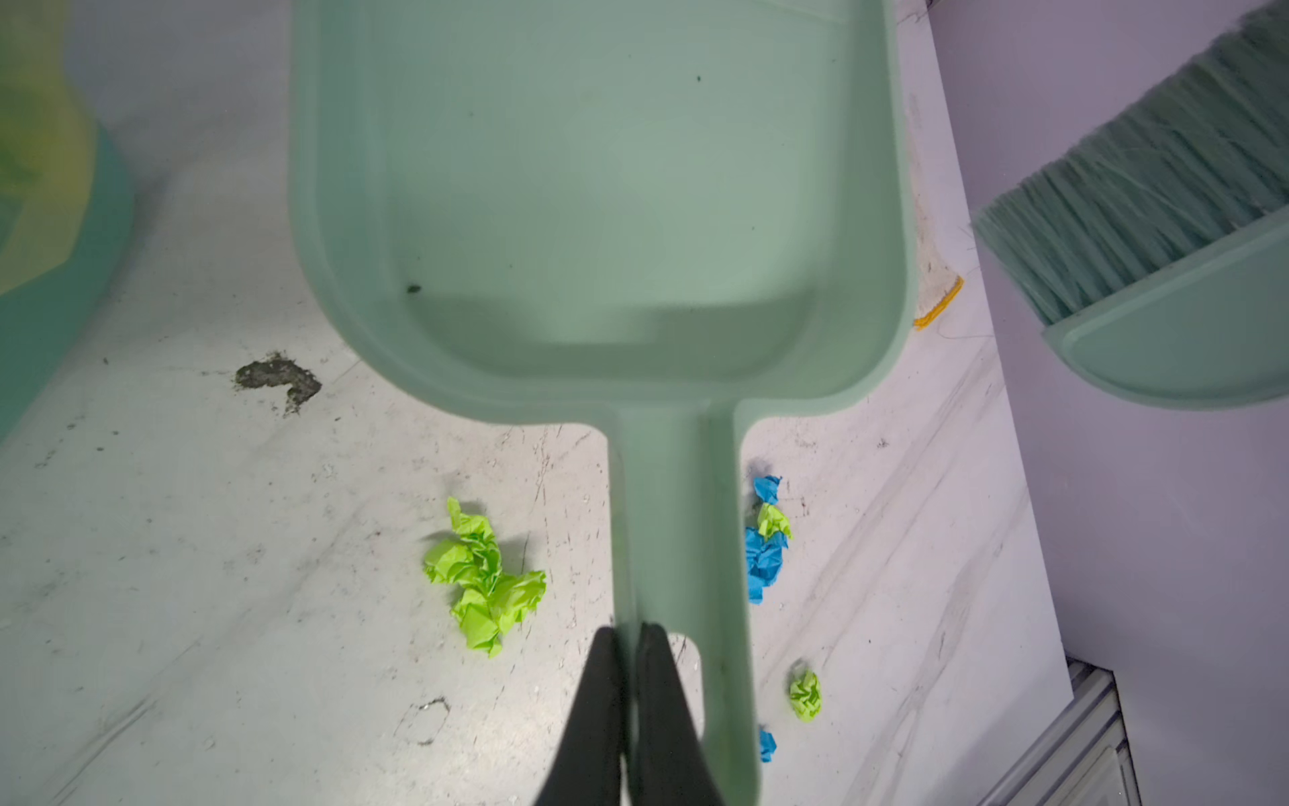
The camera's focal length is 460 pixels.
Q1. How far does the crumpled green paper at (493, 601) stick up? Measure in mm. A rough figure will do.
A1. The crumpled green paper at (493, 601) rises 22 millimetres from the table.

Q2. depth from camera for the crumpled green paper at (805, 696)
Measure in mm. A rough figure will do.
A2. Measured from the camera, the crumpled green paper at (805, 696) is 310 millimetres away.

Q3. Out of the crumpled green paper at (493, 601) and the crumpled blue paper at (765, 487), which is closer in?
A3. In the comparison between the crumpled green paper at (493, 601) and the crumpled blue paper at (765, 487), the closer to the camera is the crumpled green paper.

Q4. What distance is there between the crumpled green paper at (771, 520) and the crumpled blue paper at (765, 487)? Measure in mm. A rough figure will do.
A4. The distance separating the crumpled green paper at (771, 520) and the crumpled blue paper at (765, 487) is roughly 20 millimetres.

